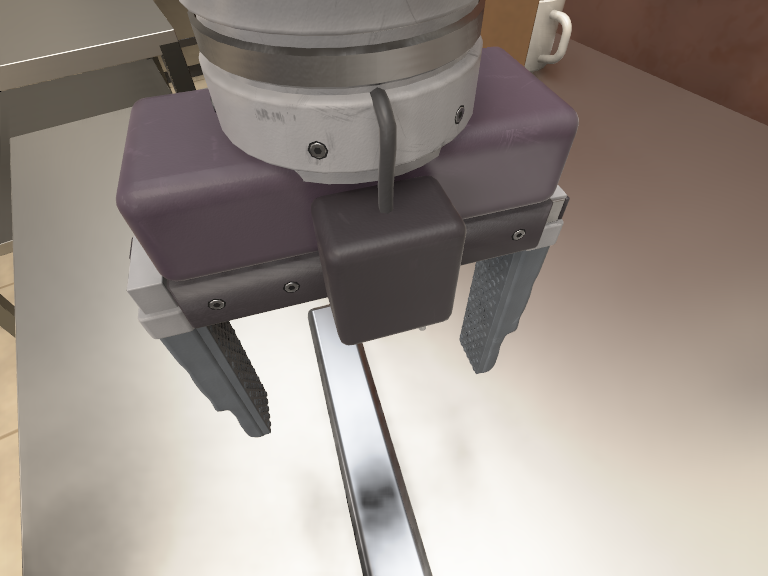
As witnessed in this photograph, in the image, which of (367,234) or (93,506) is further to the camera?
(93,506)

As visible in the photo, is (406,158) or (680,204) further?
(680,204)

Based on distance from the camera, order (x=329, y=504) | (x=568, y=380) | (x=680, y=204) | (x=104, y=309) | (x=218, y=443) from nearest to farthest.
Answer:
1. (x=329, y=504)
2. (x=218, y=443)
3. (x=568, y=380)
4. (x=104, y=309)
5. (x=680, y=204)

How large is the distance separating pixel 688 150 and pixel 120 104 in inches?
60.01

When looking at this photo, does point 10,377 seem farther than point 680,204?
Yes

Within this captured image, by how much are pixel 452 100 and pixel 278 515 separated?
0.250 metres

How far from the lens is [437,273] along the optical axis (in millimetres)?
99

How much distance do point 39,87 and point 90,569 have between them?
1768mm

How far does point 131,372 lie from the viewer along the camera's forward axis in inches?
12.29

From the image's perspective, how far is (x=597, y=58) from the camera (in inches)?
25.04

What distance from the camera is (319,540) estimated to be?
24.1cm

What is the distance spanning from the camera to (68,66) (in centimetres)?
78.2

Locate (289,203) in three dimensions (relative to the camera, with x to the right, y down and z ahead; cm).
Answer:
(-2.2, -2.0, 9.8)

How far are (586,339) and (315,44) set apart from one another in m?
0.312

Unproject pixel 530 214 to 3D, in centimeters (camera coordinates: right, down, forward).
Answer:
(4.4, -2.2, 12.6)

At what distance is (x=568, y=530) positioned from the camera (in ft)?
0.793

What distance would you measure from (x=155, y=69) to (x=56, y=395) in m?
1.581

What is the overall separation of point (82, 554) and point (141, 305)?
21.1 centimetres

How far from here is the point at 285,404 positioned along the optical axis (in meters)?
0.294

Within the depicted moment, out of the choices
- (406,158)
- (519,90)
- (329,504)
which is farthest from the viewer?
(329,504)

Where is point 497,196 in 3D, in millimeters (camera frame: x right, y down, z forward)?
(31, -25, 115)

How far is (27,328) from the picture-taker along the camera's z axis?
340 millimetres

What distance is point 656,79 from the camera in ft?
1.934
